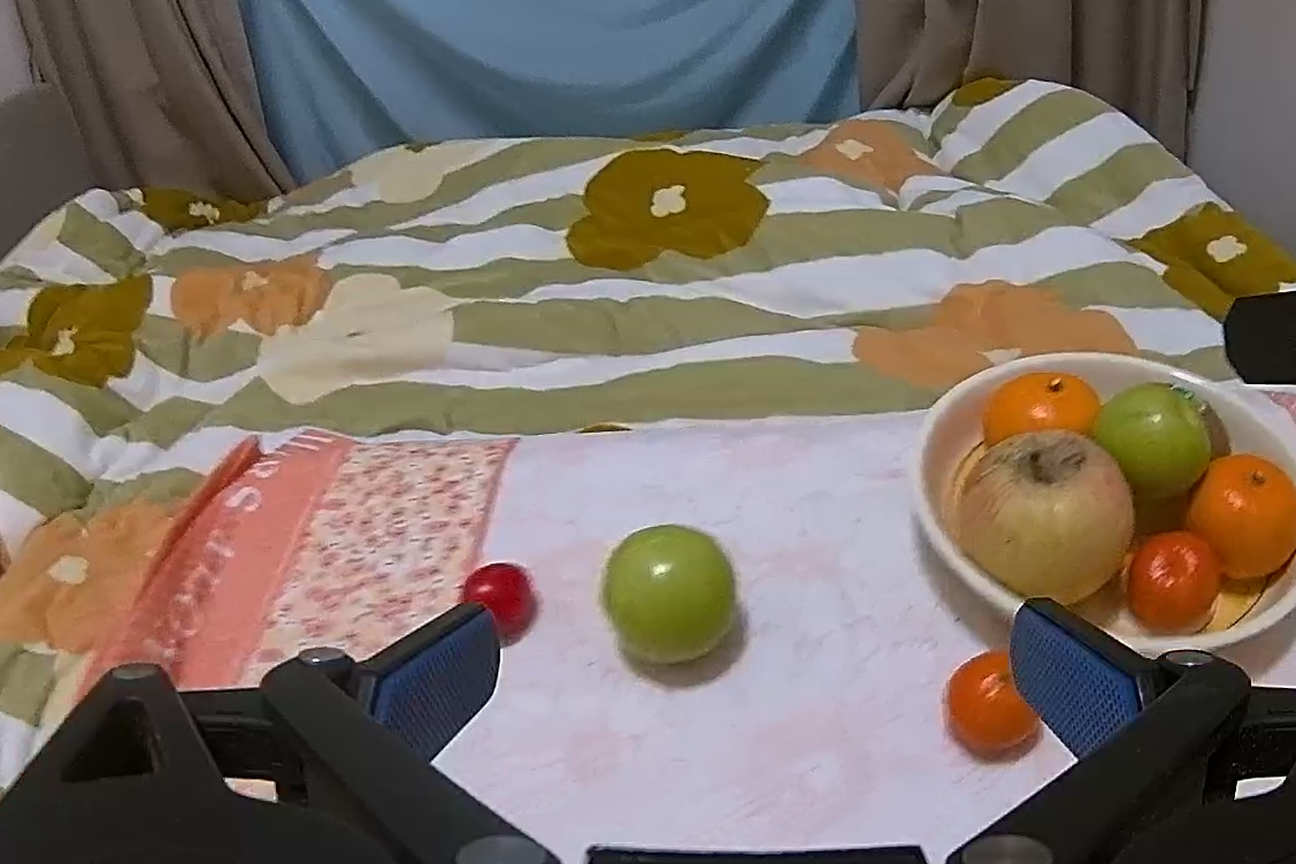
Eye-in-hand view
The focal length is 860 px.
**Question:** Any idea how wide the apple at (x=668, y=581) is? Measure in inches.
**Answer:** Close to 2.1 inches.

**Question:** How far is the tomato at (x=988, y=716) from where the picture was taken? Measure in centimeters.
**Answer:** I'd say 28.8 centimeters.

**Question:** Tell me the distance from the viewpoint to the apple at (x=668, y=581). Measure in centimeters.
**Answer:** Somewhere near 32.5 centimeters.

